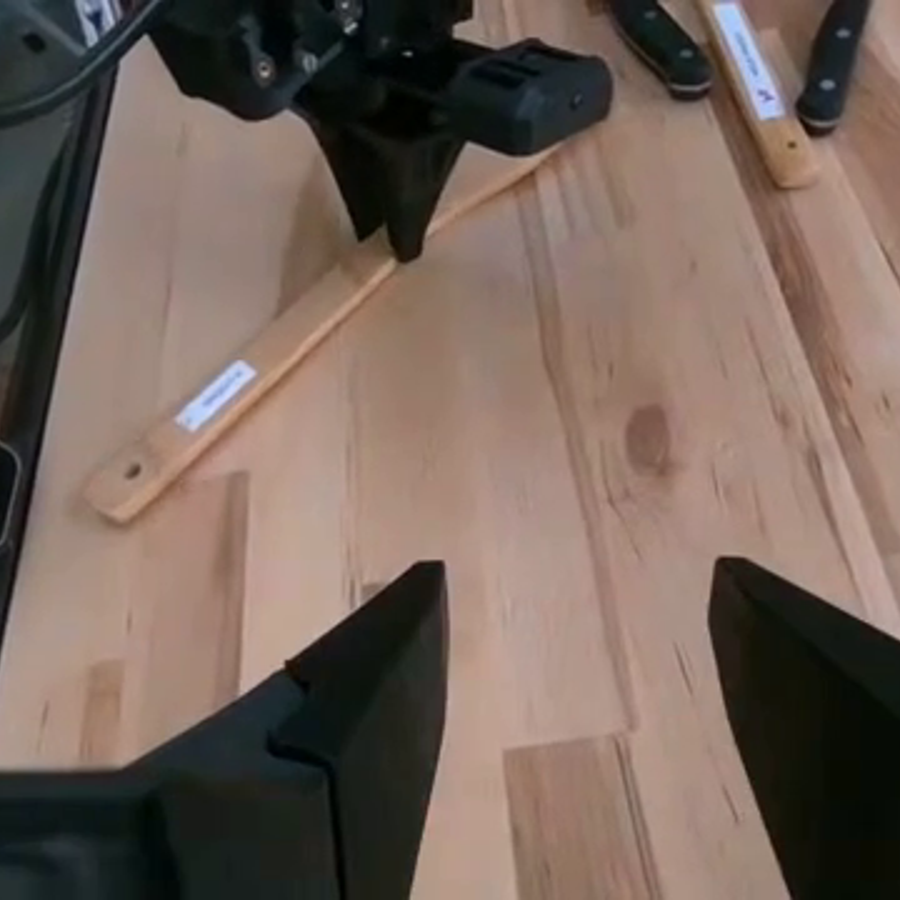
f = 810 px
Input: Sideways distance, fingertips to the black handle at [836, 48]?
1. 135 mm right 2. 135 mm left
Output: 1.
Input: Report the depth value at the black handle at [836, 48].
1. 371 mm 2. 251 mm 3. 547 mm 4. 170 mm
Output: 1.
